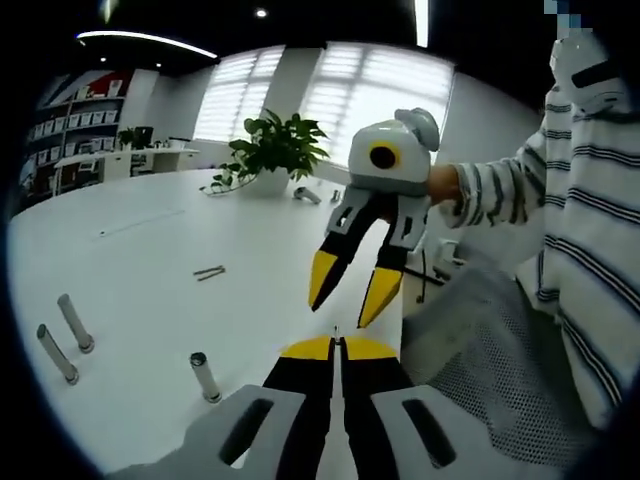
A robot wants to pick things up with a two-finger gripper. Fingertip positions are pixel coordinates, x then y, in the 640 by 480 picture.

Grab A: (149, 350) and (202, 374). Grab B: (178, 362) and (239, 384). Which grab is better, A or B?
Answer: B

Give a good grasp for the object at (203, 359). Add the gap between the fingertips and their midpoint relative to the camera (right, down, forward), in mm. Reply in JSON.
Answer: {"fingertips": [[185, 383], [225, 374]], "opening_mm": 36, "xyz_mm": [-99, 105, 116]}

